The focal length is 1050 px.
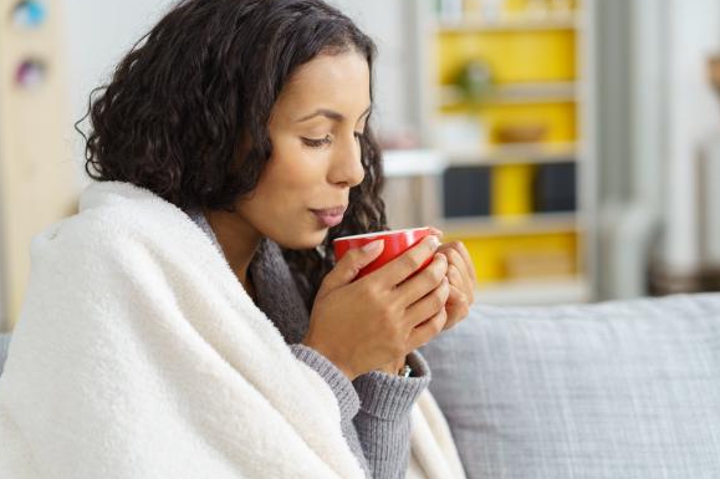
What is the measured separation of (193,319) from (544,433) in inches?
20.5

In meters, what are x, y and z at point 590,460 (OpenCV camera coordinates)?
(0.27, 0.26, 1.25)

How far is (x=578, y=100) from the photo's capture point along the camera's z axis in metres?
5.64

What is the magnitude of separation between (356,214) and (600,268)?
4.99 metres

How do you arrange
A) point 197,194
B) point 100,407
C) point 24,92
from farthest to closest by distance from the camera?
point 24,92
point 197,194
point 100,407

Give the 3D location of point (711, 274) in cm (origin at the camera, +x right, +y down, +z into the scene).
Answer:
(172, 17, 516)

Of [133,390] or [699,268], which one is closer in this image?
[133,390]

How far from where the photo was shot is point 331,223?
40.5 inches

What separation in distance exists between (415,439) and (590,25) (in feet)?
15.7

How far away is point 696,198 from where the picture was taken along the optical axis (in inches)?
209

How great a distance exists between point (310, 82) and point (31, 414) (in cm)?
39

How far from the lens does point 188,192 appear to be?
1020mm

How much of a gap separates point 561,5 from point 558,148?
2.53 feet

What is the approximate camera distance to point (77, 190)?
17.4 feet

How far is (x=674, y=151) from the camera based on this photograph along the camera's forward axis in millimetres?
5250

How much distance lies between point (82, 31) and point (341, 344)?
4720 millimetres

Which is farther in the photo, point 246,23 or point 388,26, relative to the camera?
point 388,26

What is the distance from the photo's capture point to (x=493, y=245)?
583 cm

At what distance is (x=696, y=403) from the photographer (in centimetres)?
130

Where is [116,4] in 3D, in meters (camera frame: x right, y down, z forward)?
(-1.24, -1.20, 5.36)

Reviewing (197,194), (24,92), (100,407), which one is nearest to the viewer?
(100,407)

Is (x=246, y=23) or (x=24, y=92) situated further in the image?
(x=24, y=92)

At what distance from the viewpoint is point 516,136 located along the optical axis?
5616mm
